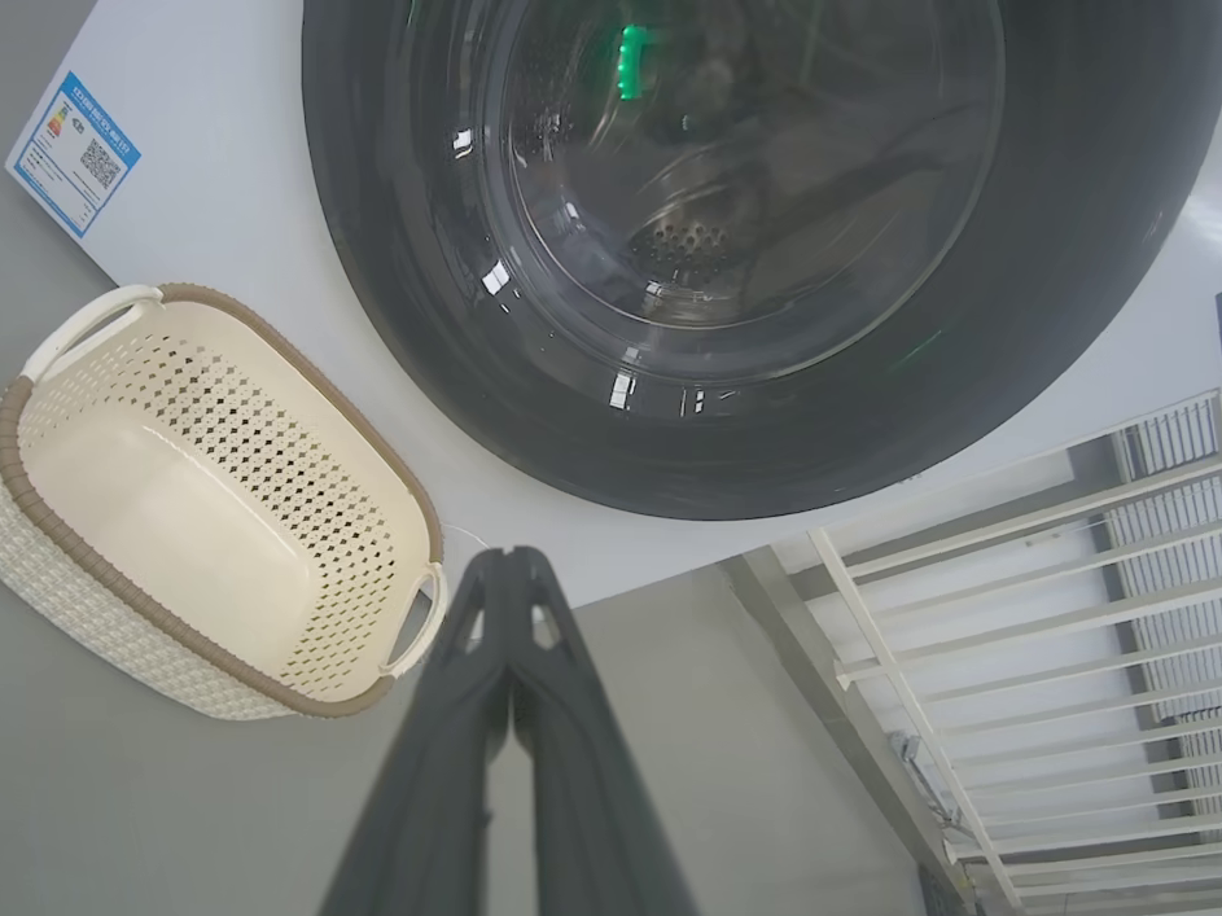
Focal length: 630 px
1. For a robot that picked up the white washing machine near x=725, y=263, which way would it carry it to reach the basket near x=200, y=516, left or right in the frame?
left
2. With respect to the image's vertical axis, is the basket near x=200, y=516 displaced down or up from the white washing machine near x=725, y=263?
down
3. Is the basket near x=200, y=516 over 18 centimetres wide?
Yes.
